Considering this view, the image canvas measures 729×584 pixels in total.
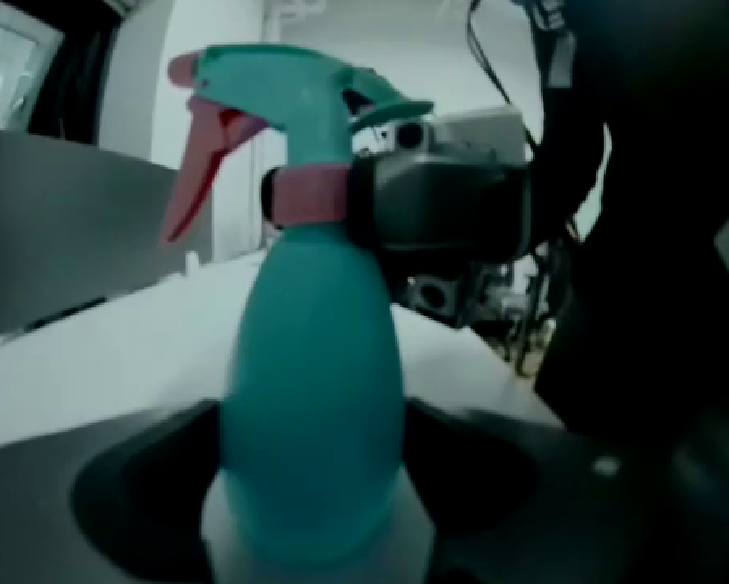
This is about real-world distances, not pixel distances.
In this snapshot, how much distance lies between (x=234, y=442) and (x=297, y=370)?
0.119ft

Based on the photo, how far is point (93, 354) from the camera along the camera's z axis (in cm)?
14.9

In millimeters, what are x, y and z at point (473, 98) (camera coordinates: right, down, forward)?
(934, -1488, 1584)

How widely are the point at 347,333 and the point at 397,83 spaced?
216.0 centimetres

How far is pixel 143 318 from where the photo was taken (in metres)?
0.242

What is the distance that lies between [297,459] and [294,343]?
0.036m

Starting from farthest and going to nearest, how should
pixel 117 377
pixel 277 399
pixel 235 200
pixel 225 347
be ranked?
pixel 235 200
pixel 225 347
pixel 117 377
pixel 277 399

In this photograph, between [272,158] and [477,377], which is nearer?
[477,377]

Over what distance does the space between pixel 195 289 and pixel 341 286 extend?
44.3cm

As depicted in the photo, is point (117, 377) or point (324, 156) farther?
point (117, 377)

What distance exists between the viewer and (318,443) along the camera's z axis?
6.4cm

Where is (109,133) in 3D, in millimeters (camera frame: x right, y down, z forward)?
(-746, -489, 394)

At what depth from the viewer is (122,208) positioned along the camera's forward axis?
0.848ft

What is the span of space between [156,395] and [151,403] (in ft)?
0.034

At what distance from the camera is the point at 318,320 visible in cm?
6.7

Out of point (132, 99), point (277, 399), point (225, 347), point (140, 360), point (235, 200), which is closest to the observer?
point (277, 399)

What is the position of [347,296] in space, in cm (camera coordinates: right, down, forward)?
(-0.5, 0.1, 7.1)

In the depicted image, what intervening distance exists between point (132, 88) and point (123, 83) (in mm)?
50

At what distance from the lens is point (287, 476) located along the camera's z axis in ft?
0.204

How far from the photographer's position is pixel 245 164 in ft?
4.078

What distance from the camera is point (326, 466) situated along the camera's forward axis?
64mm

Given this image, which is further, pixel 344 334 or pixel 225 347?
pixel 225 347

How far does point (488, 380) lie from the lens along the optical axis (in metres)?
0.246
